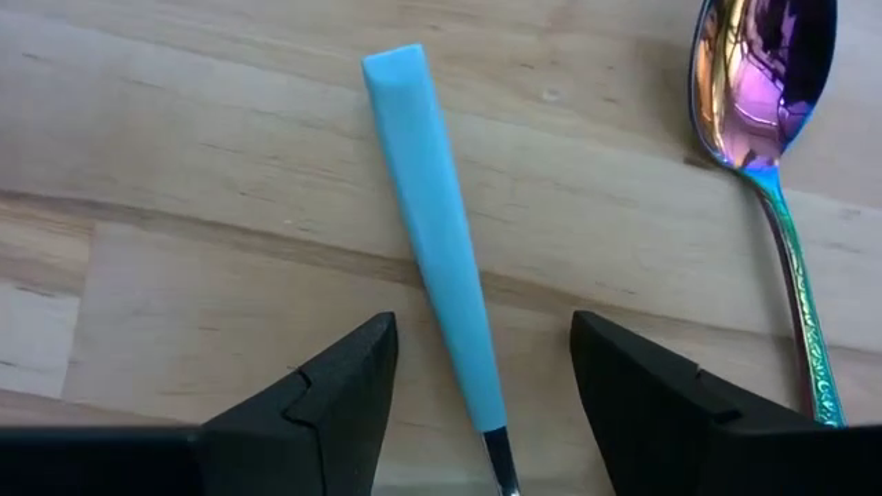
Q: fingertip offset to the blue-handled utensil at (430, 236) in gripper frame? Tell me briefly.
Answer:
I'd say 1.3 centimeters left, 2.5 centimeters up and 0.3 centimeters back.
